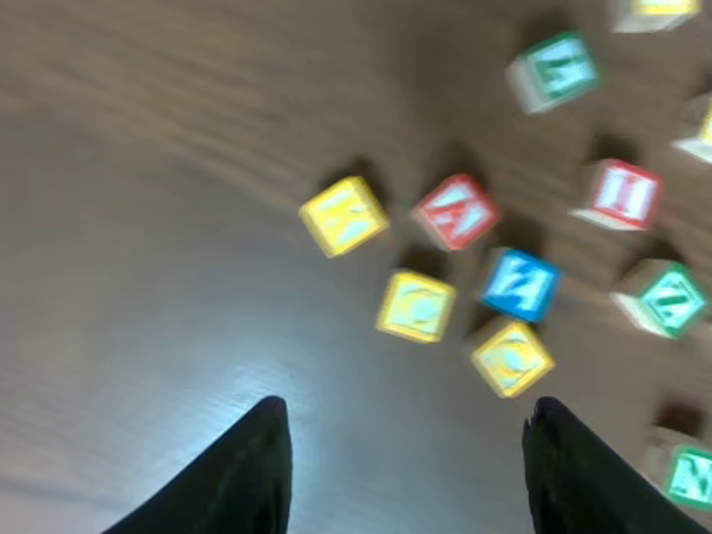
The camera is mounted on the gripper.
Suppose this photo were printed on window glass so it reads correctly from indoors. Seen from indoors, is the green-faced cube near column 552, row 74 to the left or right of the yellow block near column 342, row 217? right
If the arm picks up the yellow block near column 342, row 217 and sets it down on the green-faced cube near column 552, row 74, is its sideways motion in the image leftward? no
